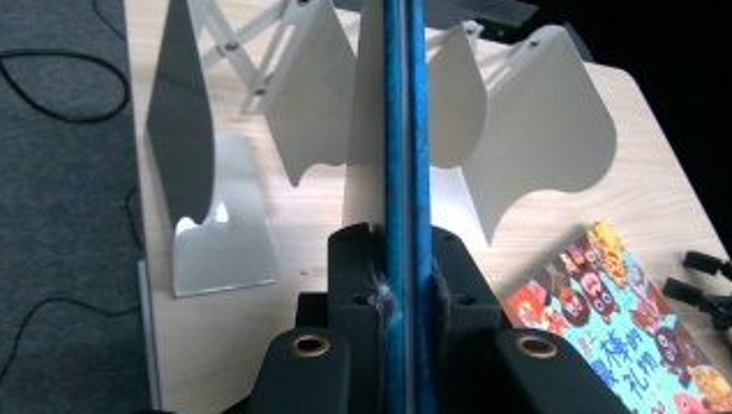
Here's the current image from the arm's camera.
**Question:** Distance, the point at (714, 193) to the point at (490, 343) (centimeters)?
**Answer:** I'd say 164.6 cm.

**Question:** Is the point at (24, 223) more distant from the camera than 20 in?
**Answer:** Yes.

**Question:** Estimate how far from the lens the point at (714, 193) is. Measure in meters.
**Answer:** I'd estimate 1.420 m.

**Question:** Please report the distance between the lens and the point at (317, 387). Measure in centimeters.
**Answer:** Its depth is about 6.1 cm.

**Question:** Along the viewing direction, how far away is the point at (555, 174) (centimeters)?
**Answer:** 45.7 cm or so.

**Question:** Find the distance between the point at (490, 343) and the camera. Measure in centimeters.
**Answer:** 7.4 cm or so.

